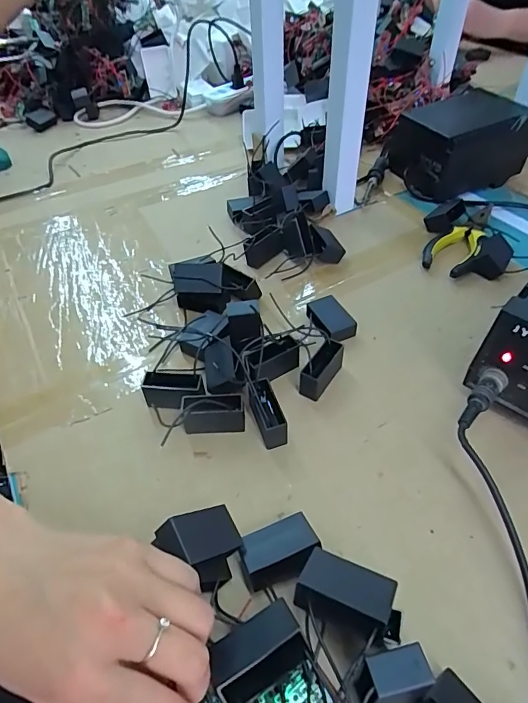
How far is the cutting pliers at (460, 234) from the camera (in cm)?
51.8
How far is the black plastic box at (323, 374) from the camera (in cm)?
38.3
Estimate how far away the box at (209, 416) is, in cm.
35.3
